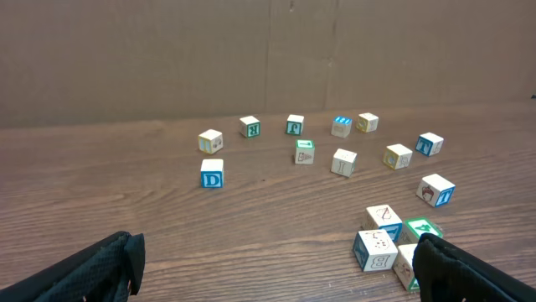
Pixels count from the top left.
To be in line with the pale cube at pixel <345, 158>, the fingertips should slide five inches to the right.
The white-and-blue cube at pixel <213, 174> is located twelve inches from the end effector's fingertips.
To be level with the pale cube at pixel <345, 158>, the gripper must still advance twelve inches.
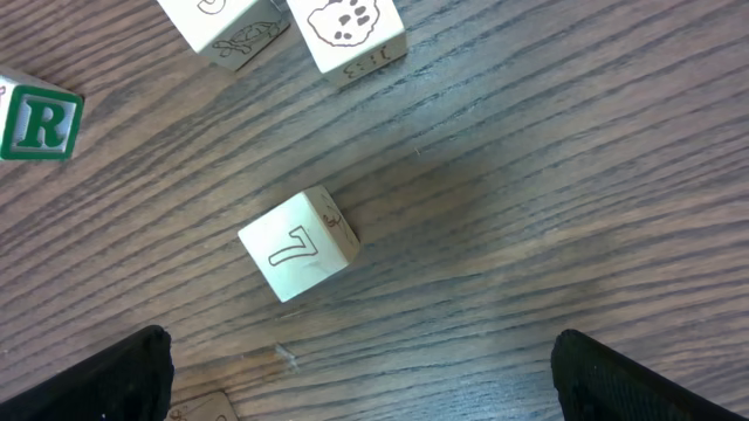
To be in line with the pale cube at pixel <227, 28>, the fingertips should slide two inches to the left.
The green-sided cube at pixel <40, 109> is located six inches from the end effector's fingertips.
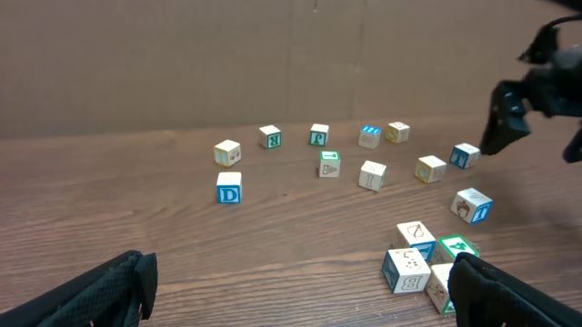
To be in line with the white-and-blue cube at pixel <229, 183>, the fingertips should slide three inches to the left.
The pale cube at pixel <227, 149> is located fifteen inches from the end effector's fingertips.
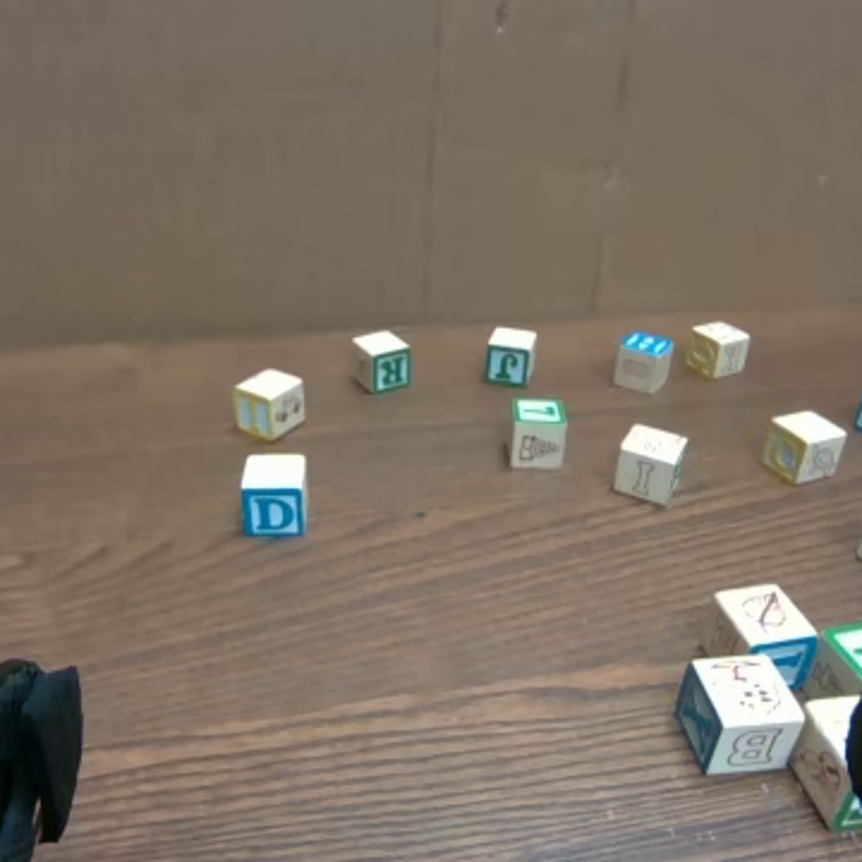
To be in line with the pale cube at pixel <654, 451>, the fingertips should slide five inches to the right.
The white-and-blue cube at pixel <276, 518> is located twelve inches from the end effector's fingertips.
